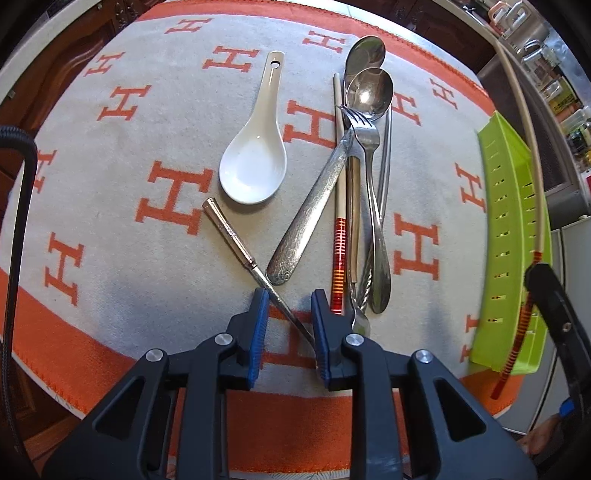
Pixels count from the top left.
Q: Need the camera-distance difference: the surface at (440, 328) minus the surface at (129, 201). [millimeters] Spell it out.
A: twenty-two millimetres
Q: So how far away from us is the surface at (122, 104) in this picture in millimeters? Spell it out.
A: one hundred thirty-one millimetres
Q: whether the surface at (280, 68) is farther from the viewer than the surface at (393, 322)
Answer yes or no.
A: yes
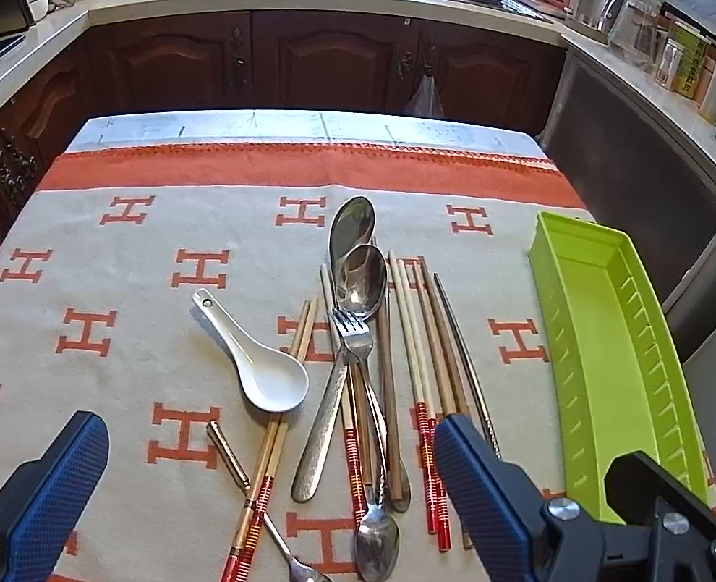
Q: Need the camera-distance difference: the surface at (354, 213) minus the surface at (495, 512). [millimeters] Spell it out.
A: three hundred one millimetres
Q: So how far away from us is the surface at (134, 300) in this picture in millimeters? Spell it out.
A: three hundred twenty-seven millimetres
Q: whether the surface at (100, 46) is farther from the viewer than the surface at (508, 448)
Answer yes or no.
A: yes
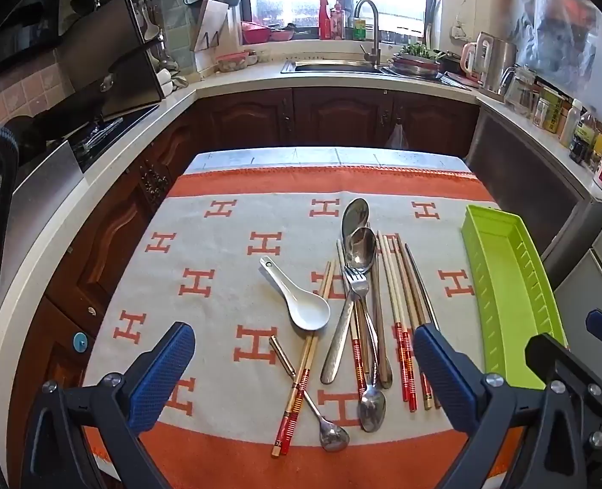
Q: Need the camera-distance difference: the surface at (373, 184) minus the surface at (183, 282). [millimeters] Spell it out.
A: one hundred forty millimetres
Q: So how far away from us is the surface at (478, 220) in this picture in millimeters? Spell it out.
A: three hundred sixty-one millimetres
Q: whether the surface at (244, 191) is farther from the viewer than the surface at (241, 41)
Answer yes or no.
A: no
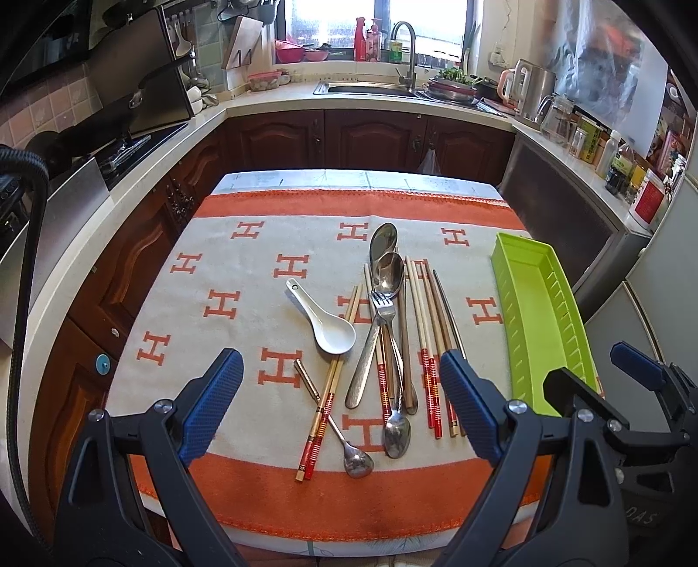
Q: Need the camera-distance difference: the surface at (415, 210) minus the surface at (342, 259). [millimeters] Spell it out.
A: ninety-three millimetres
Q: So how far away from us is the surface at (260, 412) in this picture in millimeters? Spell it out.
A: two hundred thirty-six millimetres
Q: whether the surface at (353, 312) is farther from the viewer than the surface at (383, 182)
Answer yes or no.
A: no
